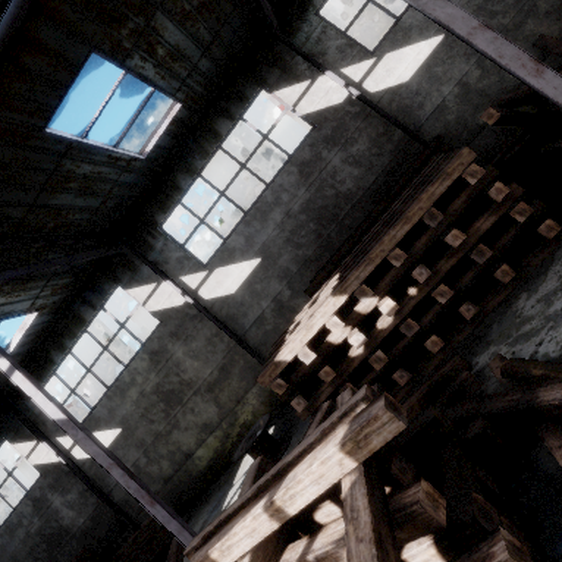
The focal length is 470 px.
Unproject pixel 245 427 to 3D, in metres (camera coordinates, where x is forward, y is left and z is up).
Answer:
(15.93, 1.28, -4.78)

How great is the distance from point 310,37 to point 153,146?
18.2 feet

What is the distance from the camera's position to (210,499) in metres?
15.3

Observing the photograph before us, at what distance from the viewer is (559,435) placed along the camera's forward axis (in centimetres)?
469

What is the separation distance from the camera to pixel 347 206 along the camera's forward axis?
14223mm

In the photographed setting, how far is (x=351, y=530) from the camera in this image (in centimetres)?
339

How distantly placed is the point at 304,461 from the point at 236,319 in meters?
11.1

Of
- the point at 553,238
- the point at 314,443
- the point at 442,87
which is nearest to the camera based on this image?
the point at 314,443

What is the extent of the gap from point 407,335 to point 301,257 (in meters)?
6.78

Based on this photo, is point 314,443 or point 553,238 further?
point 553,238

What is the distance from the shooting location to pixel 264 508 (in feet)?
14.0

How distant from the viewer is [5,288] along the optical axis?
464 inches

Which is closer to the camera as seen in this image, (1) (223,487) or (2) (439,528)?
(2) (439,528)

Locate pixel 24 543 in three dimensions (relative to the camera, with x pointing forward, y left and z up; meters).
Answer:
(17.98, 10.14, -10.28)

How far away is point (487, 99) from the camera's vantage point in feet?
43.6

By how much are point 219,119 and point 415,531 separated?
12817 mm

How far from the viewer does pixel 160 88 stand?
1128cm

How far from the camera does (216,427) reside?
16.1 m

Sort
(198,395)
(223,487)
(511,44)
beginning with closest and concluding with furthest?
1. (511,44)
2. (223,487)
3. (198,395)

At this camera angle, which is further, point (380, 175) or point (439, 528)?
point (380, 175)

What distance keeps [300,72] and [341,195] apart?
3831 mm

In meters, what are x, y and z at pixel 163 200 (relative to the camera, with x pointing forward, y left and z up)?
(14.80, 3.88, 2.67)

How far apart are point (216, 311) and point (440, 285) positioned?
28.5 ft
